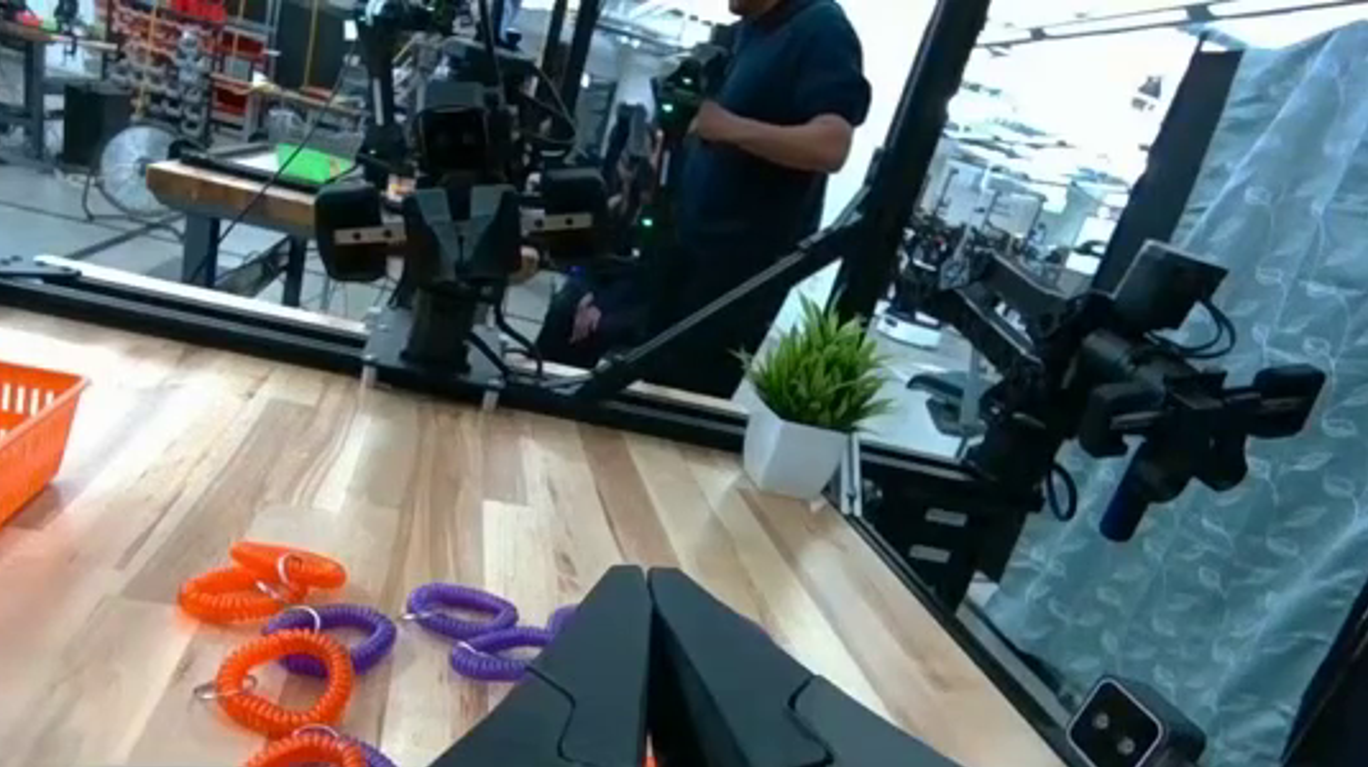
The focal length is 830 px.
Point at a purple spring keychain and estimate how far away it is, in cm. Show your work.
Position in the image: (435, 599)
Opposite edges: (407, 602), (512, 623)
Size in the image = √((512 − 407)² + (623 − 602)²) = 107 px
Real size ≈ 5.4 cm
Depth = focal length × real size ÷ size in the image = 830 × 5.4 ÷ 107 = 41.9 cm
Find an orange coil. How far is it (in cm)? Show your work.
Position in the image: (259, 714)
Opposite edges: (220, 698), (350, 668)
Size in the image = √((350 − 220)² + (698 − 668)²) = 133 px
Real size ≈ 5.0 cm
Depth = focal length × real size ÷ size in the image = 830 × 5.0 ÷ 133 = 31.2 cm
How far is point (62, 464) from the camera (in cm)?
46.6
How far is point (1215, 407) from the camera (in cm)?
65.9
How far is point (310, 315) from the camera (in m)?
0.81
